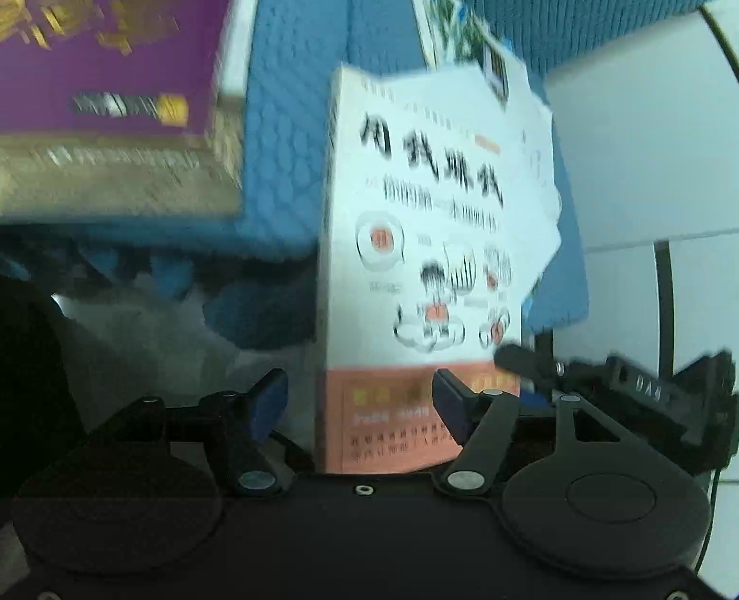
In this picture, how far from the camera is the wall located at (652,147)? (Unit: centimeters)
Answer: 38.6
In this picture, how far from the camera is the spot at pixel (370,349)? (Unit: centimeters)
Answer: 18.3
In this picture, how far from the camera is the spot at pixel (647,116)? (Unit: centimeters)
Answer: 37.8
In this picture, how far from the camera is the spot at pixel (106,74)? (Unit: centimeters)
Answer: 9.2
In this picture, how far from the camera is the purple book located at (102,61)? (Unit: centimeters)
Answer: 8.9
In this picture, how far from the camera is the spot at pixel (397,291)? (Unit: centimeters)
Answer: 19.9
